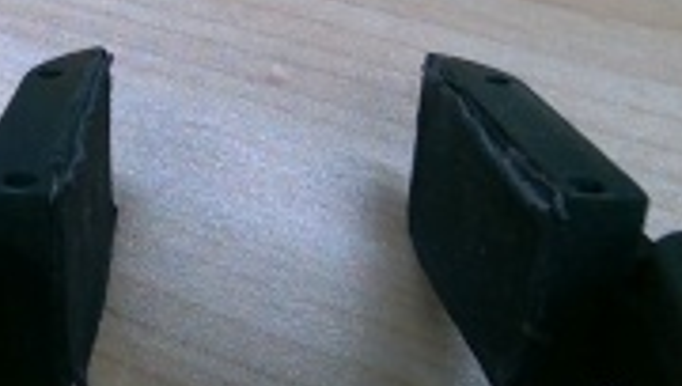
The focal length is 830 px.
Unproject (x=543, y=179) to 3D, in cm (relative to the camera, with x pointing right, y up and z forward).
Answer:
(1.7, 0.1, 7.3)

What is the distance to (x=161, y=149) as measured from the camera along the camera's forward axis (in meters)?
0.11

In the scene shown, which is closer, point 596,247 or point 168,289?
point 596,247

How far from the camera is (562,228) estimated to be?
0.07 meters

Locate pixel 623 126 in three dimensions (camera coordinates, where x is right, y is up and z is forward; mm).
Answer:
(39, 10, 125)

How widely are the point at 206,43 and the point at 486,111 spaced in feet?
0.17

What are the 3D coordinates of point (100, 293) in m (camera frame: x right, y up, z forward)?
(-0.029, -0.012, 0.098)

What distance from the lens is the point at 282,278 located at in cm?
10.7

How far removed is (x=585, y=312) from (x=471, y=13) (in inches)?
2.56

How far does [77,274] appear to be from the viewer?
74 mm

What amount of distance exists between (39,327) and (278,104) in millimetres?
56

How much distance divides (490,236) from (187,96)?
0.05 meters

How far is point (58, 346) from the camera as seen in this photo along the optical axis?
0.07 meters

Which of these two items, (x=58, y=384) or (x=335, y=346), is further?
(x=335, y=346)

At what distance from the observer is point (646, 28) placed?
133 millimetres

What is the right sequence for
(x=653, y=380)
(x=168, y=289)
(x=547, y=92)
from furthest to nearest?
(x=547, y=92) > (x=168, y=289) > (x=653, y=380)

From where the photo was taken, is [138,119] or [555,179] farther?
[138,119]

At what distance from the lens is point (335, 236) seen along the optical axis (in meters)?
0.11

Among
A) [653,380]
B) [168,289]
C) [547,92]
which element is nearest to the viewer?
[653,380]

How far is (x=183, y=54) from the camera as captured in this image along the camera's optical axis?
118mm

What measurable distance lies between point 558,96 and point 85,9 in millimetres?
71

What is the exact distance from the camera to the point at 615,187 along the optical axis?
7.3 cm

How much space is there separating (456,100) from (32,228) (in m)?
0.04
